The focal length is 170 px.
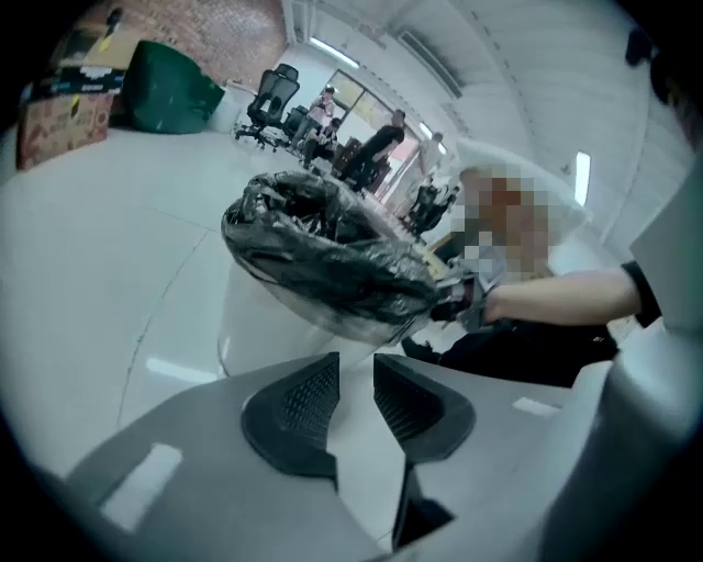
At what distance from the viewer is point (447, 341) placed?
90.9 cm

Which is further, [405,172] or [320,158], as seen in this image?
[405,172]

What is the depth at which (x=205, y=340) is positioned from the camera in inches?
9.58

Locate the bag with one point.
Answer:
(317, 248)

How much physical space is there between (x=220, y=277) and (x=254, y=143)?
2.814 meters

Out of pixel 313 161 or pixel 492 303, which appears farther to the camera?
pixel 313 161

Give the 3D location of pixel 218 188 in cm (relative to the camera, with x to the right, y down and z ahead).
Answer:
(-64.7, -41.9, 60.3)

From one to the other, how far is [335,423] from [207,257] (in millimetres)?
519

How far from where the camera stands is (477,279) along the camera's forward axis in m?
0.242

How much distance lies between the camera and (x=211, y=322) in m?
0.274

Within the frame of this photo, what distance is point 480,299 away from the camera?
24.2 centimetres

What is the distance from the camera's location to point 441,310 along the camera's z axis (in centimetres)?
30.8

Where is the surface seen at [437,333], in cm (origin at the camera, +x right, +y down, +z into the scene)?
(50.3, 34.5, 90.9)

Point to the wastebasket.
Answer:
[249,321]

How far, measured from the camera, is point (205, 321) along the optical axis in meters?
0.267

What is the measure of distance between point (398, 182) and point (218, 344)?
19.280 feet

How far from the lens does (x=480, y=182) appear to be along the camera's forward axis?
0.596 metres

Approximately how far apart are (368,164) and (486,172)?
2.592 metres

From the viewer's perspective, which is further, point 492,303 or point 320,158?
point 320,158
